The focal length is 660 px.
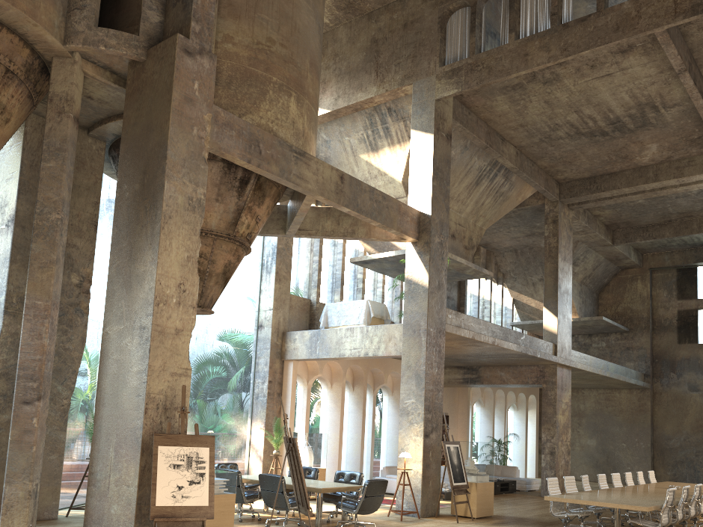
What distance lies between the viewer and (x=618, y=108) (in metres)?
15.8

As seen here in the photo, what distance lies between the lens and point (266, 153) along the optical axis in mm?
10817

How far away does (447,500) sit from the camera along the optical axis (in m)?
16.1

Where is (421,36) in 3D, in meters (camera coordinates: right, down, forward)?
(1.55, -4.99, 15.32)

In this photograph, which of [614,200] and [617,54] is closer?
[617,54]

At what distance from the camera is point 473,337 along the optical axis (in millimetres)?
14908

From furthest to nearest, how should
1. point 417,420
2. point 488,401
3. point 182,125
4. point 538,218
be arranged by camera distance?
point 488,401, point 538,218, point 417,420, point 182,125

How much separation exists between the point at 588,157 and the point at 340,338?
873 cm

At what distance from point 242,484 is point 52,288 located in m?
5.47

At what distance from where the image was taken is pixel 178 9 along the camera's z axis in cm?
907

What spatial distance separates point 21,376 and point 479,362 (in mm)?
14020

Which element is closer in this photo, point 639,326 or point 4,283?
point 4,283

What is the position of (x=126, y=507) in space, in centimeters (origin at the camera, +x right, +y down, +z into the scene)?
(-259, 280, 729)

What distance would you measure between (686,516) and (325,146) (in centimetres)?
1185

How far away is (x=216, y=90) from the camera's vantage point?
1074 centimetres

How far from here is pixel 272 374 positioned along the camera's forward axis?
636 inches

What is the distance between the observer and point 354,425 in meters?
18.3

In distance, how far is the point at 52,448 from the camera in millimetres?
10361

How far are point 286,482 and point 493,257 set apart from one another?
17.3m

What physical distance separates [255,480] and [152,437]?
173 inches

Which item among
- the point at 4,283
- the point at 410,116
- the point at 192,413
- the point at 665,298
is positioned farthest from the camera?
the point at 192,413

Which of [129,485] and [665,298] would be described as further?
[665,298]

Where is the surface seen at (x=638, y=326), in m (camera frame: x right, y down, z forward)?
(11.67, 2.55, 26.61)
